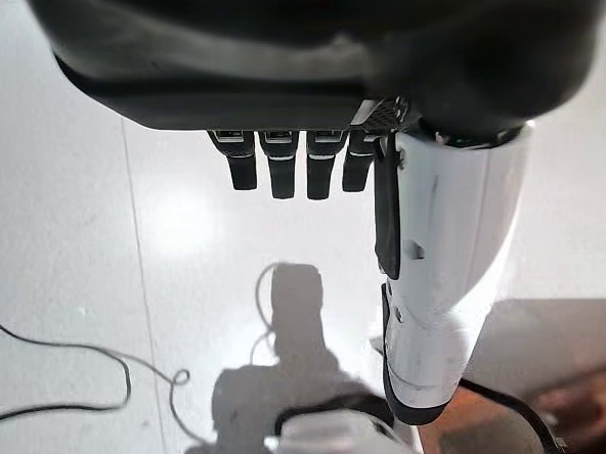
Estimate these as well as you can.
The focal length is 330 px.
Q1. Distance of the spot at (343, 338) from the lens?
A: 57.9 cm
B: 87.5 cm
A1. A

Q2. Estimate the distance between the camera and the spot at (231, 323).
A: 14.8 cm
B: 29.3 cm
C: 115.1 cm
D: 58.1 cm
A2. D

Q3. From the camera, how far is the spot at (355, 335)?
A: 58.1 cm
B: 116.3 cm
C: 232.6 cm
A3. A

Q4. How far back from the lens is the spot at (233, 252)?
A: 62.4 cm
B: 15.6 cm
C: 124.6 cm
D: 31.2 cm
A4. A

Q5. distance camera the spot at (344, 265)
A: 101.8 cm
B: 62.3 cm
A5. B

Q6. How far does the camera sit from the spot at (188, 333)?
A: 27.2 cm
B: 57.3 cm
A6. B

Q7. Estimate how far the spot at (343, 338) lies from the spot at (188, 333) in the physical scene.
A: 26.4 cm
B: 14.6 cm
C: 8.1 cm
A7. A

